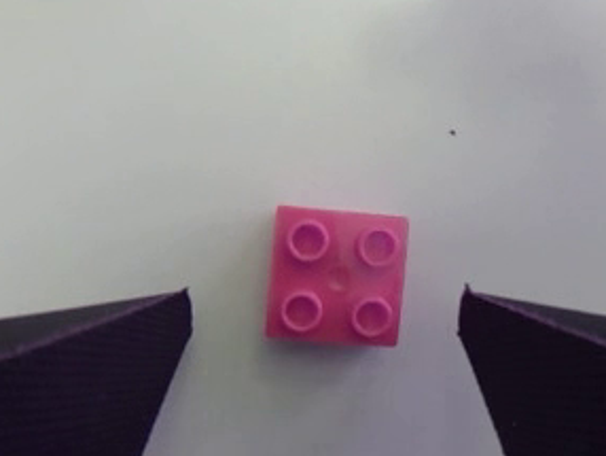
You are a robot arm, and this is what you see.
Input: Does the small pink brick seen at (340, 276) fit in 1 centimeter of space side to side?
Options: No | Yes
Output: No
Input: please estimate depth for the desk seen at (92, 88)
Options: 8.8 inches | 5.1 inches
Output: 5.1 inches
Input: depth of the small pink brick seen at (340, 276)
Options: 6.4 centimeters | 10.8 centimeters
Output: 10.8 centimeters
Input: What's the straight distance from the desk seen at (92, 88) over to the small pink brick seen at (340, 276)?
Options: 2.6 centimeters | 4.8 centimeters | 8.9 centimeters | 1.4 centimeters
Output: 8.9 centimeters
